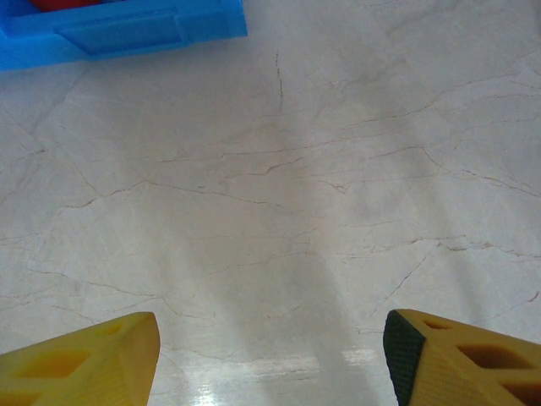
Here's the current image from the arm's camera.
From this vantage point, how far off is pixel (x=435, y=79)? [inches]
9.4 inches
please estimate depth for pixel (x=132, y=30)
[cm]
20.7 centimeters
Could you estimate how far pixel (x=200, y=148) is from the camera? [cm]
24.5 centimeters
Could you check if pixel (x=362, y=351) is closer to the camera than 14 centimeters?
No
